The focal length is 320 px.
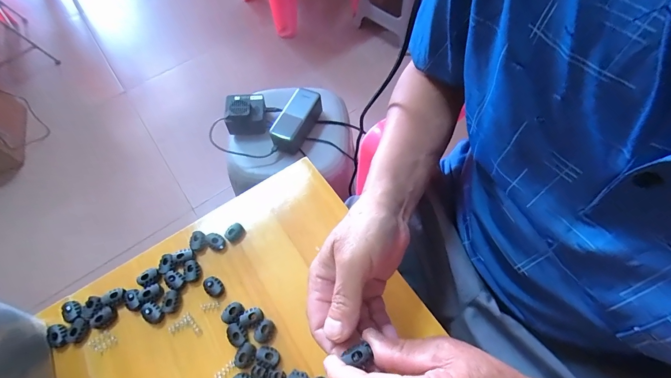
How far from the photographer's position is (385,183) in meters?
0.284

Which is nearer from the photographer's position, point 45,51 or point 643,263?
point 643,263

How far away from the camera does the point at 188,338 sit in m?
0.318

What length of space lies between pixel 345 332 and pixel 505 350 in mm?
224

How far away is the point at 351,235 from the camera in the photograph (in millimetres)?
253

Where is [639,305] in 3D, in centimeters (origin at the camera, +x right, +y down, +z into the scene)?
(21.5, 8.3, 23.0)

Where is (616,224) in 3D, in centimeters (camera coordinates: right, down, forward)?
(19.7, 2.5, 22.7)

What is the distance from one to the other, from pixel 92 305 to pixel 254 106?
45.2cm

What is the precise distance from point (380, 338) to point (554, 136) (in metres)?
0.193

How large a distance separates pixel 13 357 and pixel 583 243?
19.88 inches

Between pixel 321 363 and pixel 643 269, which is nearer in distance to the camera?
pixel 643 269

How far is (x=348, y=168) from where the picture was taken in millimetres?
650

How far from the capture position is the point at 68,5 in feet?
4.404

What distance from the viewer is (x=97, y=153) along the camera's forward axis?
1.123 meters

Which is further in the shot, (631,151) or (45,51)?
(45,51)

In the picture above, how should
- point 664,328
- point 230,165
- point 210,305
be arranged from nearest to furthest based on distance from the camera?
point 664,328
point 210,305
point 230,165

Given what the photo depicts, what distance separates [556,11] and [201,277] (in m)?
0.376

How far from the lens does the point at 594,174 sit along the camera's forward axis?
0.222m

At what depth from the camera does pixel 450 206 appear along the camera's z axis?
1.409 feet

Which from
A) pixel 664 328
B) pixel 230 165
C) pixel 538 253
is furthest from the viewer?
pixel 230 165

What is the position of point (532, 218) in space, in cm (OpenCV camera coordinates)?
(16.7, 2.5, 27.6)

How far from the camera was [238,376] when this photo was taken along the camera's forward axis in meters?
0.296

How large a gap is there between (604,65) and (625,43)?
0.045 feet
